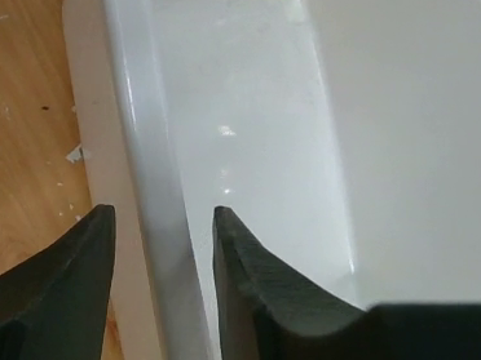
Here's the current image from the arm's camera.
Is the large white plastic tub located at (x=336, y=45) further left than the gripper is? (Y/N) N
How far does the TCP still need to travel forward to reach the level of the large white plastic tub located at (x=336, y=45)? approximately 211 millimetres
